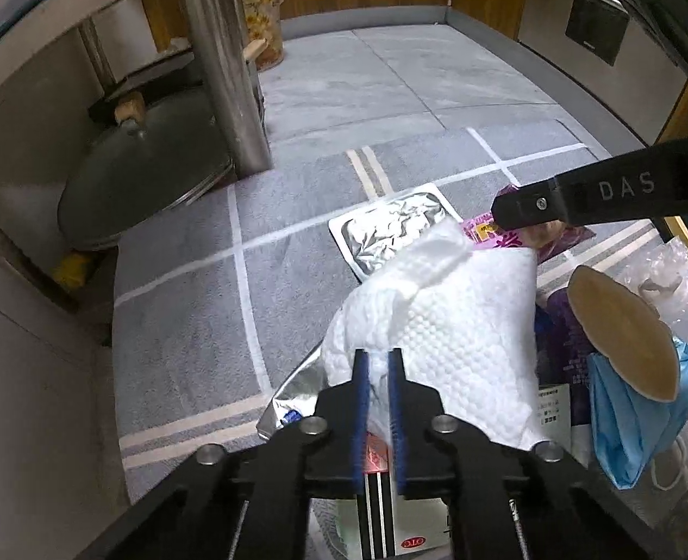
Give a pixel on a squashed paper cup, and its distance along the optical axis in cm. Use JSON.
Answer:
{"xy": [618, 336], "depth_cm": 13.1}

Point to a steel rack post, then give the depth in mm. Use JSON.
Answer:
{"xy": [216, 48], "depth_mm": 191}

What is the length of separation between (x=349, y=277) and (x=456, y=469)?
0.178 m

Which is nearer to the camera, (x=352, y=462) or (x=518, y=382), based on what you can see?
(x=352, y=462)

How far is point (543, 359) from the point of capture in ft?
0.590

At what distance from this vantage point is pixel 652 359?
0.371ft

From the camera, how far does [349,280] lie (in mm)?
231

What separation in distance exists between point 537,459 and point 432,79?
99.7cm

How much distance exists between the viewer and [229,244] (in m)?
0.256

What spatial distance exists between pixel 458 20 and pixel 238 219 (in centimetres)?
140.9

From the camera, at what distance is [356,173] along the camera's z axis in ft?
0.934

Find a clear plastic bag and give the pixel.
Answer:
(663, 270)

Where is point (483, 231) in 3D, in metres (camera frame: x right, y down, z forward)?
(0.073, -0.026, 0.164)

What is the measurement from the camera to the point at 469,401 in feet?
0.379

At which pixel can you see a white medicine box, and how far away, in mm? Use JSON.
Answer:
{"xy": [380, 521], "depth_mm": 116}

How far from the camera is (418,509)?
0.119 m

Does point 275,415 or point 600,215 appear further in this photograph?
point 275,415

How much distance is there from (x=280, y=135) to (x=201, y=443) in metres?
0.686

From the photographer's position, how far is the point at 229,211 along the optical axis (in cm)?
27.3

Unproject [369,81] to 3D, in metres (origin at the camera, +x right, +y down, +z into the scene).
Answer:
(0.061, -0.557, 0.821)

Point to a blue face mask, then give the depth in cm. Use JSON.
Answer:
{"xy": [634, 413], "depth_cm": 11.2}

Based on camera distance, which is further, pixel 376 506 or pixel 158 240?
pixel 158 240

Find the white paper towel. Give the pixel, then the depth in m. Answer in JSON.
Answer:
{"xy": [461, 326], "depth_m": 0.130}
